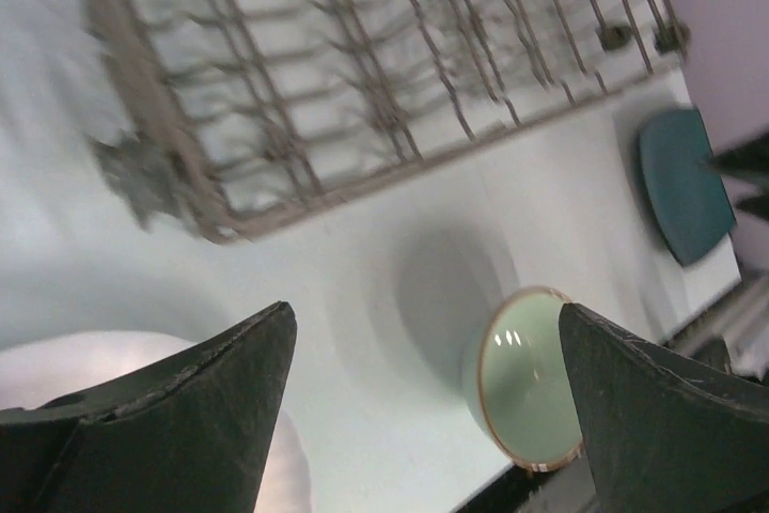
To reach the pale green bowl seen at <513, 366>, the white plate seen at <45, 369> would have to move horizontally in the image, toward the right.
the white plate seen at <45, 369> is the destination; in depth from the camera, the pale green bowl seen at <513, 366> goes closer
